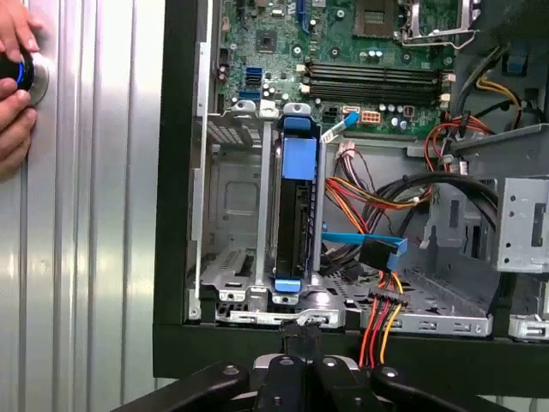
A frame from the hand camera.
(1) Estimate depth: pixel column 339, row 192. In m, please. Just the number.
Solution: 0.312
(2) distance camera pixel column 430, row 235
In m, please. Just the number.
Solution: 0.319
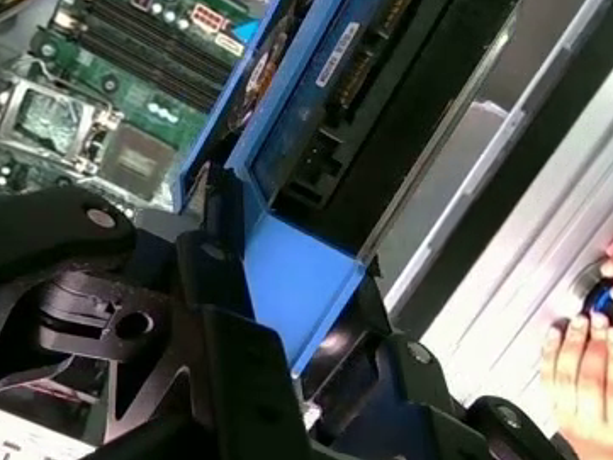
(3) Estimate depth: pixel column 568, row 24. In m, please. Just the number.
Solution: 0.318
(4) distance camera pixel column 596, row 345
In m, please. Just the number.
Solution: 0.530
